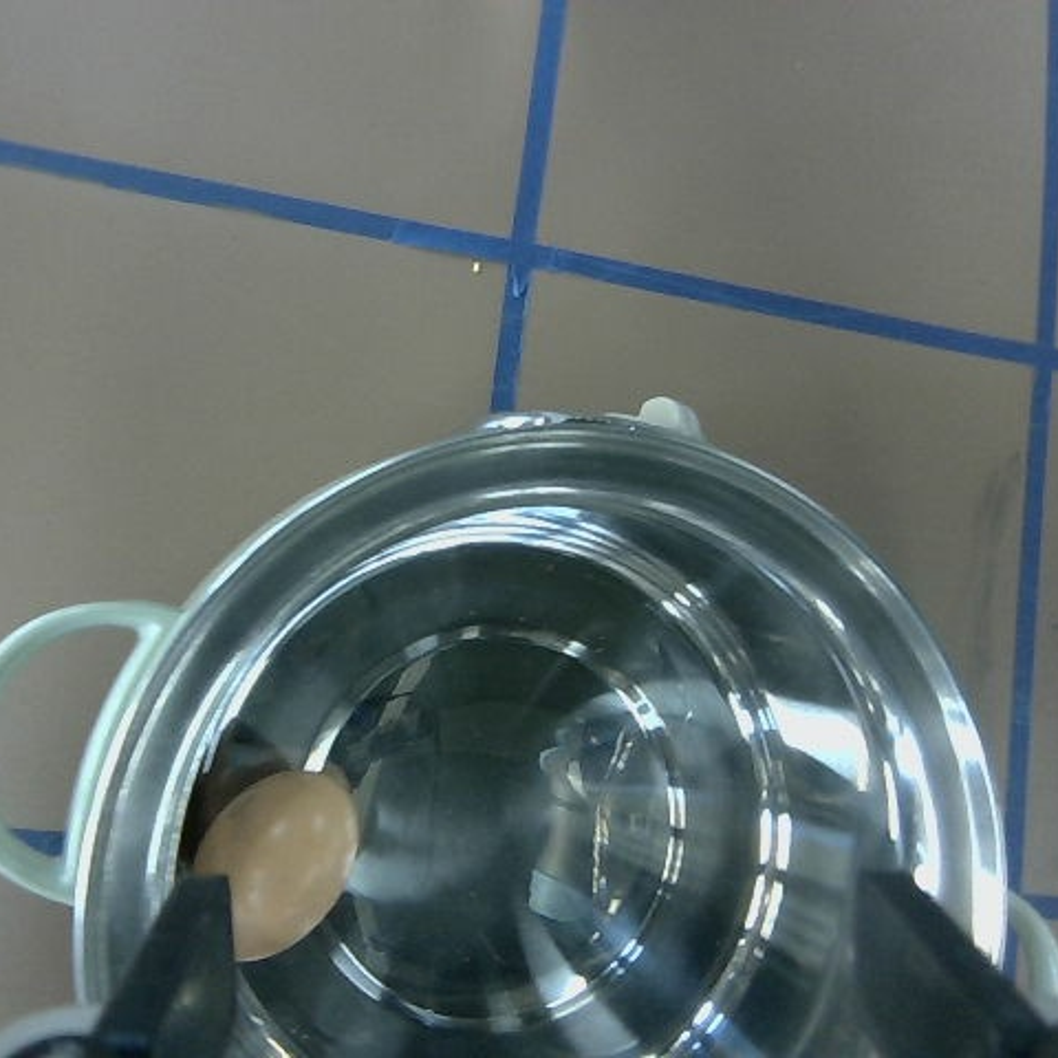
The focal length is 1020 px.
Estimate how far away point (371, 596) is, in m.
0.328
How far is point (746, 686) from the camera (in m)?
0.336
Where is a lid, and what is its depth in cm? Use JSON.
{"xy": [620, 695], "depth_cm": 35.7}
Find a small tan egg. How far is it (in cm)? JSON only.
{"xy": [283, 843], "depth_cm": 29.5}
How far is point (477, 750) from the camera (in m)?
0.350
